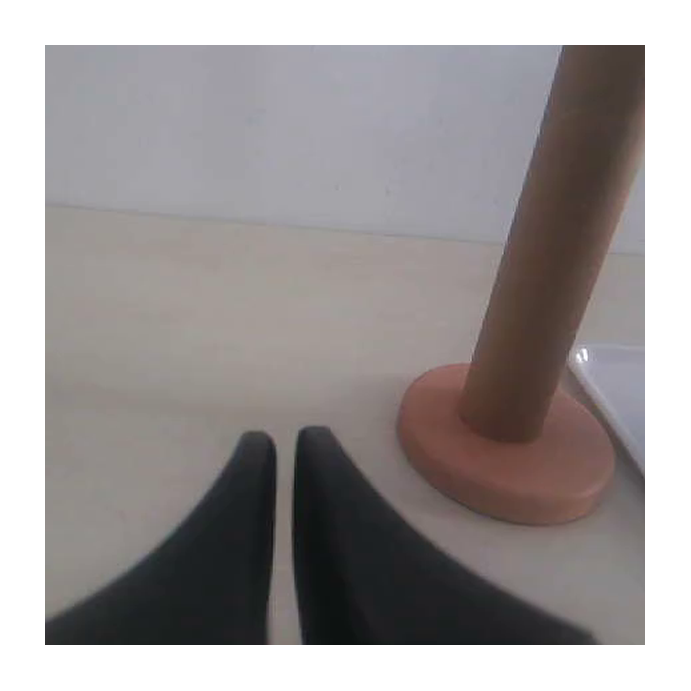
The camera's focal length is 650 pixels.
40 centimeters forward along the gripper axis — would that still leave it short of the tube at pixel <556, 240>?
no

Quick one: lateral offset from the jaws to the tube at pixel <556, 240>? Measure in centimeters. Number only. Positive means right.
13.1

